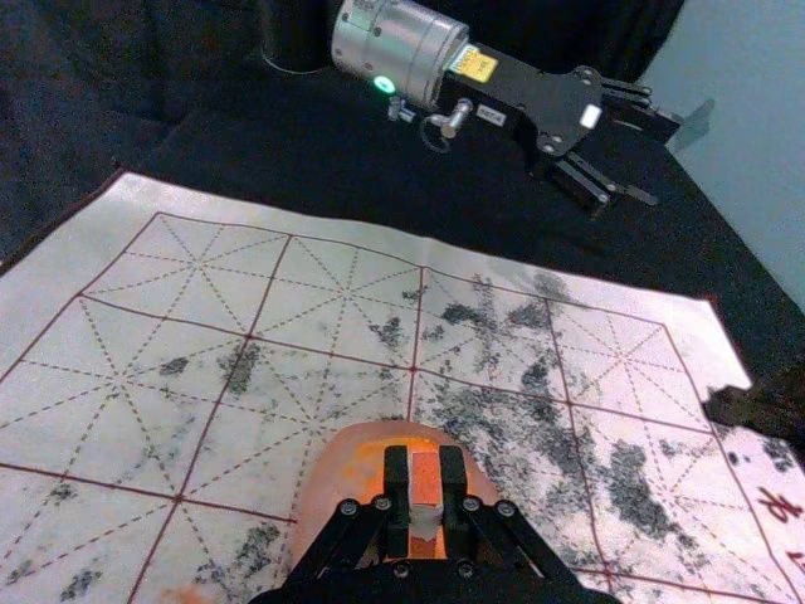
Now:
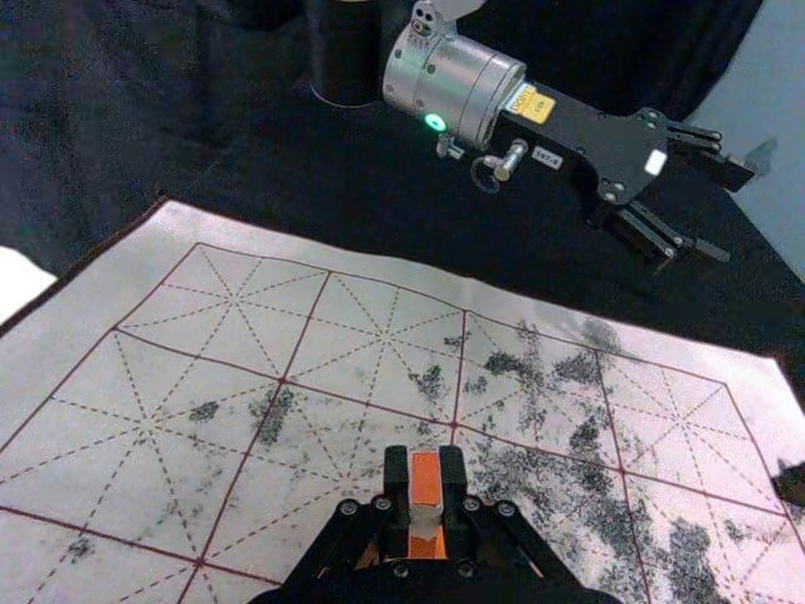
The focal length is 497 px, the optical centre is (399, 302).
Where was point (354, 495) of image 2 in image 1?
[321, 434]
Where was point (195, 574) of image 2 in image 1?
[175, 509]
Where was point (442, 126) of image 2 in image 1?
[391, 88]
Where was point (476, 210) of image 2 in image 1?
[431, 174]
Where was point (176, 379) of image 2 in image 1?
[145, 339]
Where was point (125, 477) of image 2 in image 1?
[101, 428]
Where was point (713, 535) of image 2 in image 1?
[649, 453]
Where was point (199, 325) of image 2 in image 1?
[164, 288]
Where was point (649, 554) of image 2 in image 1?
[592, 471]
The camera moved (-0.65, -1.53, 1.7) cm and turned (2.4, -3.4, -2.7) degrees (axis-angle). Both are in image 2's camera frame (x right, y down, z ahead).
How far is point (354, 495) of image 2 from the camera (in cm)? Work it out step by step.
In image 1: (321, 434)
Lens distortion: small
With the camera's turn undone = (321, 434) rotated by (-2.4, 3.4, 2.7) degrees = (344, 452)
Parallax in y = 452 − 495 = -43 px
Pixels from centre = 452 − 302 = 150 px
Depth = (focal length × move down − pixels from centre × move ahead) ÷ parallax = (497 × (-1.53) − 150 × 1.7) ÷ (-43) = (-760.41 − 255) ÷ (-43) = -1015.41 ÷ (-43) = 23.6 cm
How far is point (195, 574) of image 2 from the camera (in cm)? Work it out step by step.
In image 1: (175, 509)
Lens distortion: small
With the camera's turn undone = (175, 509) rotated by (-2.4, 3.4, 2.7) degrees = (196, 518)
Parallax in y = 518 − 574 = -56 px
Pixels from centre = 518 − 302 = 216 px
Depth = (focal length × move down − pixels from centre × move ahead) ÷ parallax = (497 × (-1.53) − 216 × 1.7) ÷ (-56) = (-760.41 − 367.2) ÷ (-56) = -1127.61 ÷ (-56) = 20.1 cm
